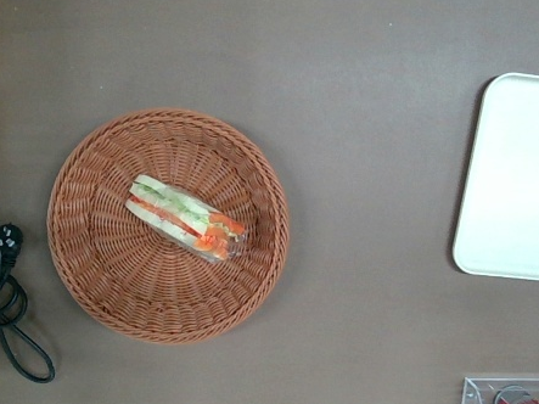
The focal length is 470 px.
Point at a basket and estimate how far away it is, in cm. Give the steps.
Location: (104, 269)
Edges: (46, 226), (288, 226)
Span in the image = 288 - 46 = 242 px
Physical span ≈ 29.6 cm
Depth = focal length × physical span / span in the image = 470 × 29.6 / 242 = 57.5 cm
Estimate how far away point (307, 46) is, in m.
0.600
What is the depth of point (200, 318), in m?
0.609
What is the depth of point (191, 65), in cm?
60.0
